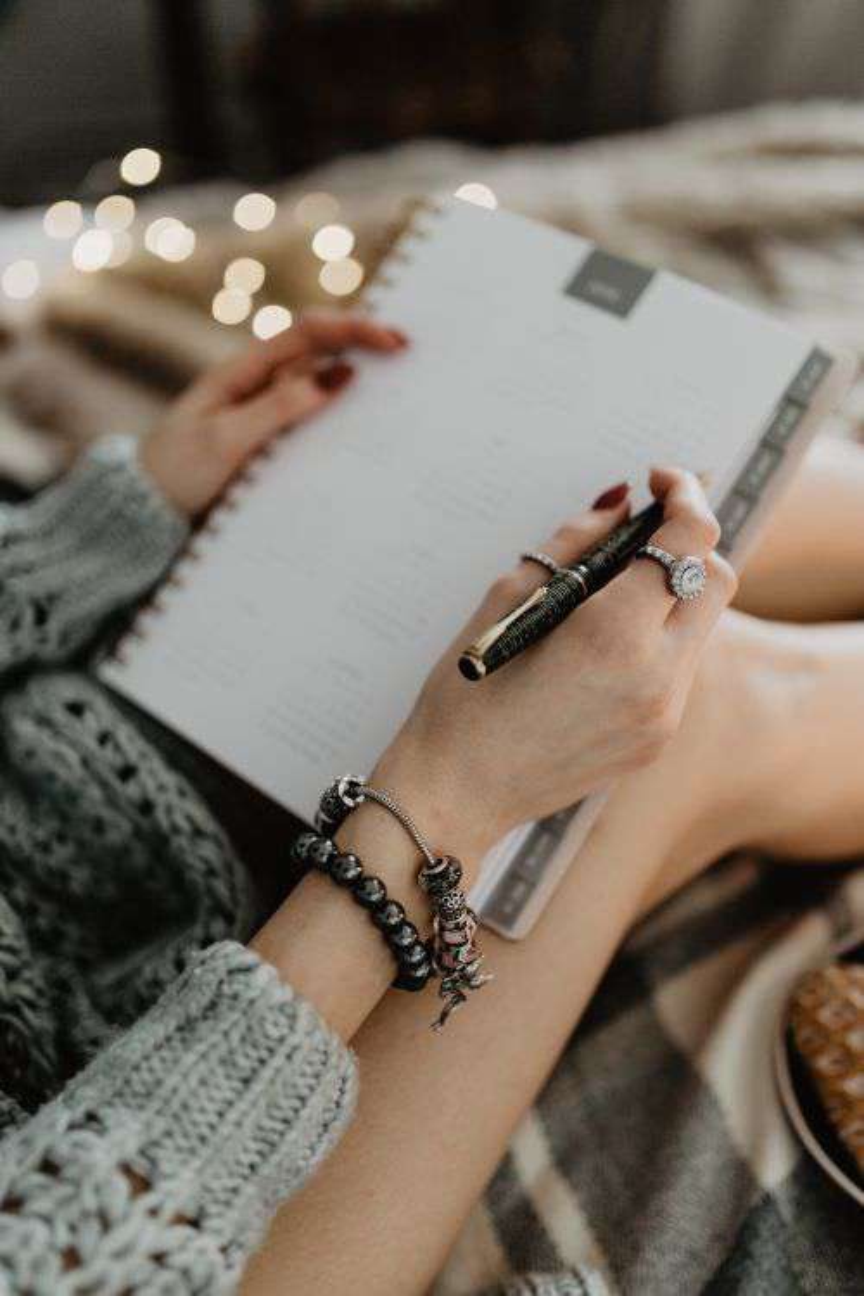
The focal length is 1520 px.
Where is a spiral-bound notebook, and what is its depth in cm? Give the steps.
Location: (455, 496)
Endpoints: (185, 735), (693, 284)
Apparent span = sqrt((693 - 185)**2 + (735 - 284)**2) = 679 px
Physical span ~ 23.5 cm
Depth = focal length * physical span / apparent span = 1520 * 23.5 / 679 = 52.6 cm
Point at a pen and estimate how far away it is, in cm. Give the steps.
Location: (559, 597)
Endpoints: (463, 674), (662, 510)
Apparent span = sqrt((662 - 463)**2 + (674 - 510)**2) = 258 px
Physical span ~ 7.6 cm
Depth = focal length * physical span / apparent span = 1520 * 7.6 / 258 = 44.8 cm
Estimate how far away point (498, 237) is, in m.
0.56
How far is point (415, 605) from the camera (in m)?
0.51
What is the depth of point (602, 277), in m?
0.54
